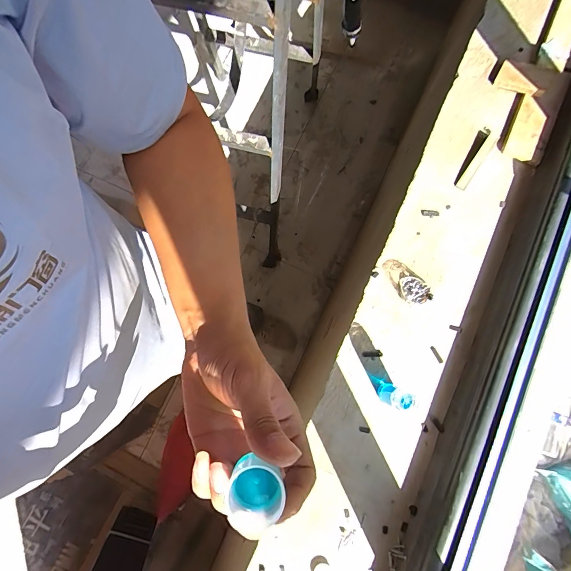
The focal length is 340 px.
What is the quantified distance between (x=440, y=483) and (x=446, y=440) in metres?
0.07

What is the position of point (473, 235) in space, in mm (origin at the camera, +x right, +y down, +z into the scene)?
(354, -94, 638)

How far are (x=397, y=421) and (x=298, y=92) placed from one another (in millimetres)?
1563

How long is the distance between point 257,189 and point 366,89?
671 mm

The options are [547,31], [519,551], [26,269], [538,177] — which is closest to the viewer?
[26,269]

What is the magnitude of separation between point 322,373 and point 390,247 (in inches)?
10.49

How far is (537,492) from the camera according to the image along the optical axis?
1.23 meters

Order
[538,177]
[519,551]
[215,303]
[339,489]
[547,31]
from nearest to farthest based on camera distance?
[215,303]
[339,489]
[538,177]
[547,31]
[519,551]

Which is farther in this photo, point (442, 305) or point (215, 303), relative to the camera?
point (442, 305)

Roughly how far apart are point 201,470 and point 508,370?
0.51 m

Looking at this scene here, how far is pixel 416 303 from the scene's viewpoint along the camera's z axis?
61.4 centimetres

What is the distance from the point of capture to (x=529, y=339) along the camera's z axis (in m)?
0.54

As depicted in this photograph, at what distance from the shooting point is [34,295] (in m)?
0.18

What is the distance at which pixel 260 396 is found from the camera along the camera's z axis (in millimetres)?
223

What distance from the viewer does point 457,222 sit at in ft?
2.14

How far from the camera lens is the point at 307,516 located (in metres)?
0.56

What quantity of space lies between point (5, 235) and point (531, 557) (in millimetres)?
1568

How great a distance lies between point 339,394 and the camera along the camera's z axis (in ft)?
1.95

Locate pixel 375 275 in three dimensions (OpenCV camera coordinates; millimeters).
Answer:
(167, -18, 631)

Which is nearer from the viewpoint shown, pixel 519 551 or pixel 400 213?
pixel 400 213

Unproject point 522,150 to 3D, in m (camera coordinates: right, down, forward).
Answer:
(0.463, -0.264, 0.663)

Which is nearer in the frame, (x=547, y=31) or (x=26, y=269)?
(x=26, y=269)

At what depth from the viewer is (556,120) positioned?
0.70 m
